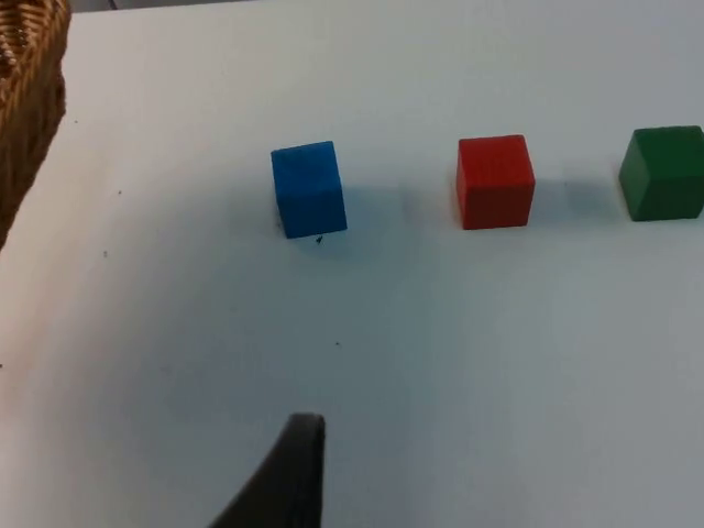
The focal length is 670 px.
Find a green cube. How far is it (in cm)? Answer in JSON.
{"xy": [662, 174], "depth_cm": 46.4}
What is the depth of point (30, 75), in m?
0.38
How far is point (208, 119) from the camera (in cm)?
60.2
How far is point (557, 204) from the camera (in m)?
0.52
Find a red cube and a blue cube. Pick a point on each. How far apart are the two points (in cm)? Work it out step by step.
Red cube: at (494, 180), depth ≈ 47.4 cm
Blue cube: at (309, 187), depth ≈ 48.7 cm
Difference across the image ≈ 13.1 cm
Depth difference = 48.7 - 47.4 = 1.3 cm
Distance = sqrt(difference across the image^2 + depth difference^2) = sqrt(13.1^2 + 1.3^2) = 13.2 cm
